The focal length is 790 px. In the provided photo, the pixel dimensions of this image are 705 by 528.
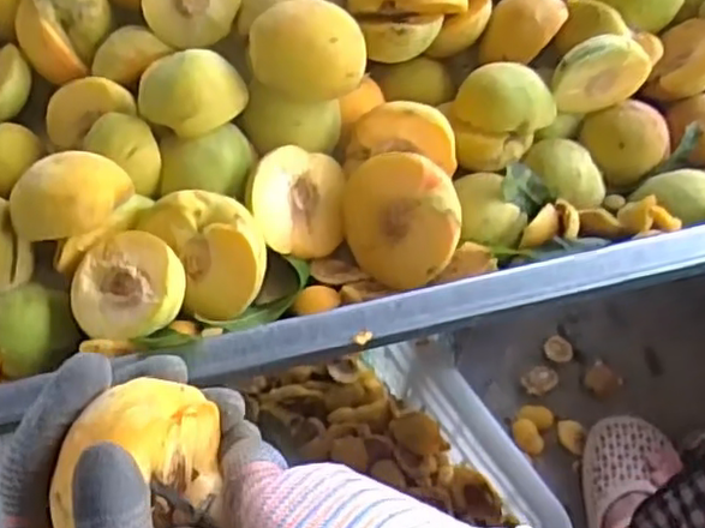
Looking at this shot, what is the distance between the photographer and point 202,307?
0.441 metres

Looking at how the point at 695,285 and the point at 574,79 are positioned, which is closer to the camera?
the point at 574,79

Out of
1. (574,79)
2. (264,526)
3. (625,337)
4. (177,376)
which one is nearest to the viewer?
(264,526)

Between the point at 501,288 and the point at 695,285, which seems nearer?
the point at 501,288

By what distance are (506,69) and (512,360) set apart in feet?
1.498

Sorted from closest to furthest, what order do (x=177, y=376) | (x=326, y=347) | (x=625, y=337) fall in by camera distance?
1. (x=177, y=376)
2. (x=326, y=347)
3. (x=625, y=337)

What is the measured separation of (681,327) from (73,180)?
0.757 m

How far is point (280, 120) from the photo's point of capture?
1.555 feet

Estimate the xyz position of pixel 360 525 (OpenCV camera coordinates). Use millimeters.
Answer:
(2, 84, 253)

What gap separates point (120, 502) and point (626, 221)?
348 millimetres

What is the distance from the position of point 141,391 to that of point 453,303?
0.191 meters

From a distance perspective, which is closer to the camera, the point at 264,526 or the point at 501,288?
the point at 264,526

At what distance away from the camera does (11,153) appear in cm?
49.7

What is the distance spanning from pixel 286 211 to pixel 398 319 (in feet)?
0.332

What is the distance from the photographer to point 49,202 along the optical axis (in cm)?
41.1

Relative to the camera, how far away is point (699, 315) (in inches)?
37.65

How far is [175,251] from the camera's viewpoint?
440mm

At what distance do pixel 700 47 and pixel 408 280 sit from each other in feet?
0.842

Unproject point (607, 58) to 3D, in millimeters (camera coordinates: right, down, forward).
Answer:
(149, -122, 484)

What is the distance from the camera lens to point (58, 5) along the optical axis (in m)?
0.509

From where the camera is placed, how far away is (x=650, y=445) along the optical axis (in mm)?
815

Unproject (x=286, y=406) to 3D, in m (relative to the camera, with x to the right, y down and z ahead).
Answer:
(-0.059, 0.125, 0.692)

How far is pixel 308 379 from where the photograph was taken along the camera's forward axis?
0.721m
